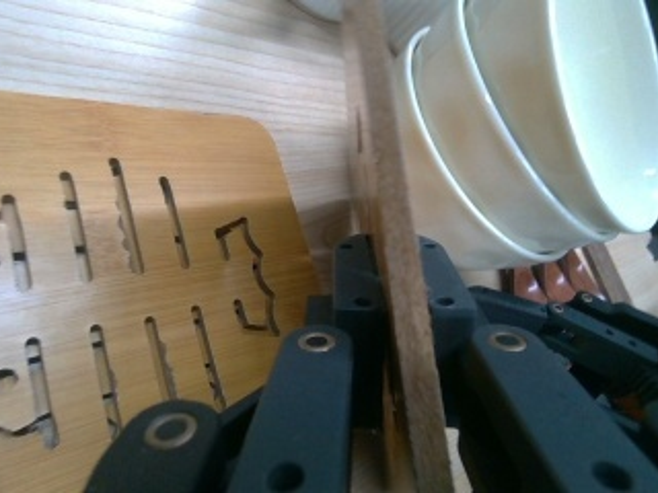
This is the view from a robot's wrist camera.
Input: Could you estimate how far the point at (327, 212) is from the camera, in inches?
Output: I'd estimate 8.4 in.
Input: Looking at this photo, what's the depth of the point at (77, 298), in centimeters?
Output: The camera is 12.9 cm from the point at (77, 298).
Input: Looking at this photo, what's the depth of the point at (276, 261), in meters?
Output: It's 0.174 m away.
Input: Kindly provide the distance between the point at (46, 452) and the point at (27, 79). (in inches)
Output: Looks like 4.7 in.
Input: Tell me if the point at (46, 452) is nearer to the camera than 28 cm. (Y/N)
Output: Y
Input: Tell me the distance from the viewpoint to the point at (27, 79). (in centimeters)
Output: Looks like 15.1 cm.
